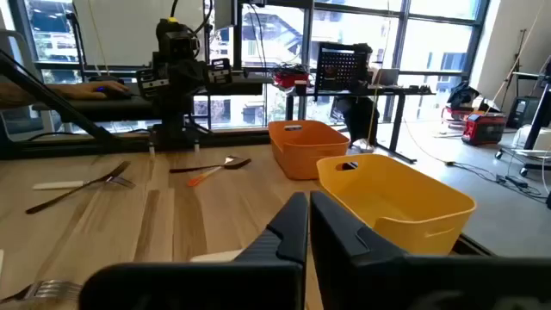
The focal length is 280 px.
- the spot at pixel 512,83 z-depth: 4.2 m
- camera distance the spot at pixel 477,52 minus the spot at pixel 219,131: 3.4 m
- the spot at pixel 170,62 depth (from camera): 0.6 m
